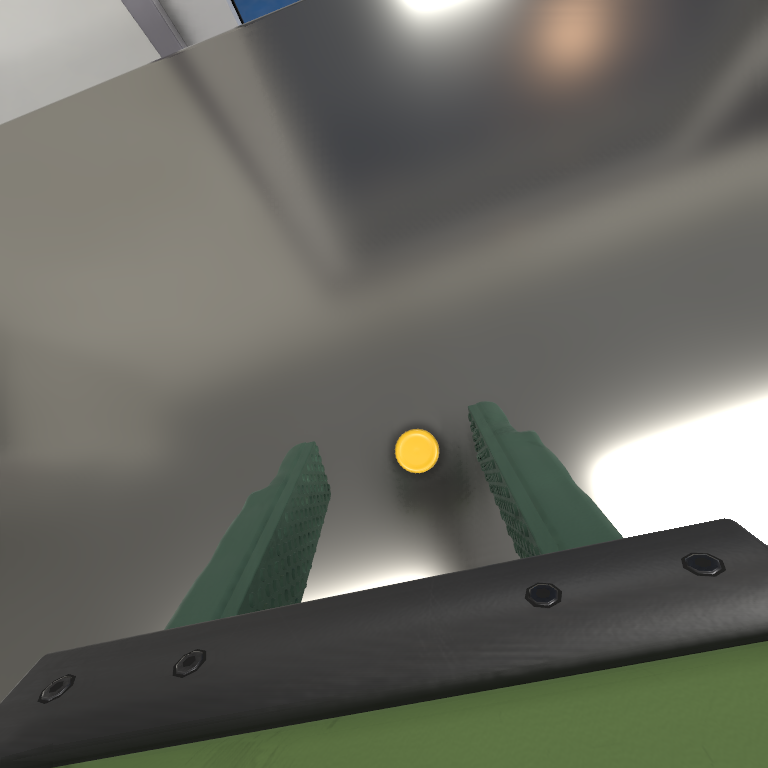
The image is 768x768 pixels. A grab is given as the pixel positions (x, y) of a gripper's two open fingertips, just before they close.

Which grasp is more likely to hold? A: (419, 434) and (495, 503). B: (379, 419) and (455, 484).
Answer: B

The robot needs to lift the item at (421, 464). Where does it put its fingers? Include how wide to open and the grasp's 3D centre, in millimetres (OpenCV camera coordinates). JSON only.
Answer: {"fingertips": [[414, 414], [419, 488]], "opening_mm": 52, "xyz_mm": [24, 48, 336]}

